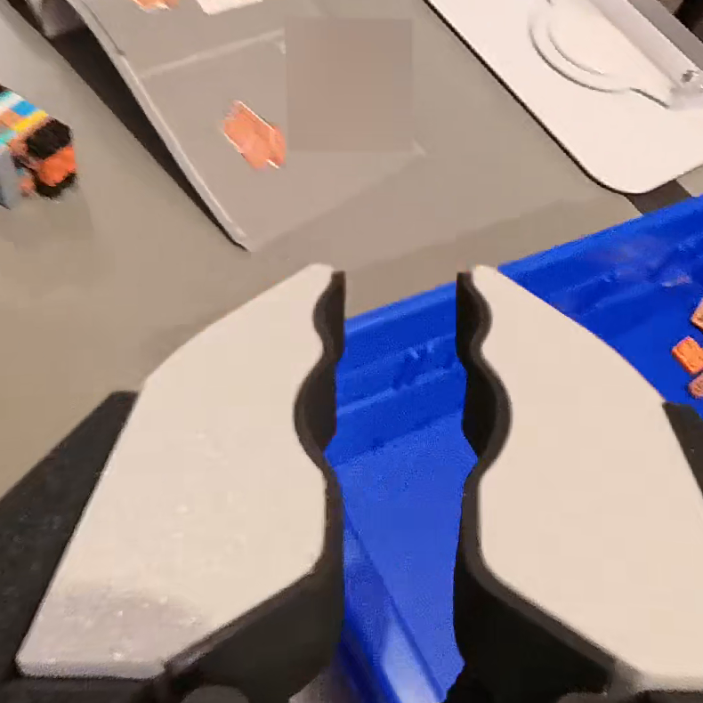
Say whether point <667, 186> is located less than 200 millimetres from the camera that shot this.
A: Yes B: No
B: No
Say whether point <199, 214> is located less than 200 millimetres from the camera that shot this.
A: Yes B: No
B: No
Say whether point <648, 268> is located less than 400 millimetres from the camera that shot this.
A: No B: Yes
B: Yes
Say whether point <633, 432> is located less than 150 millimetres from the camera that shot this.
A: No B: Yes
B: Yes
